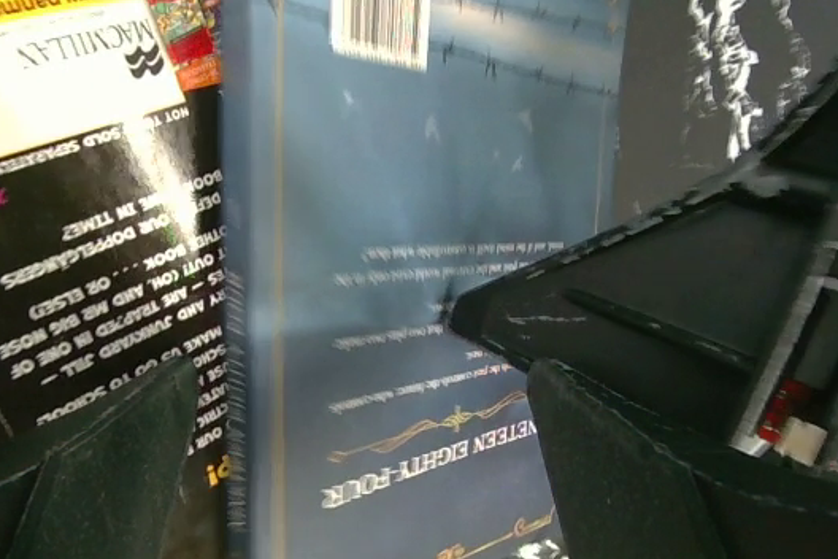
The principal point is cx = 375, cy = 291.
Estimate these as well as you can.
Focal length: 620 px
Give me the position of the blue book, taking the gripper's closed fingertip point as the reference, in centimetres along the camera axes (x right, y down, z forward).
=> (1.5, -8.3, 1.7)
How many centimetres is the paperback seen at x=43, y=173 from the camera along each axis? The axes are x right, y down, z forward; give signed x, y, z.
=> (-6.9, -2.5, 12.8)
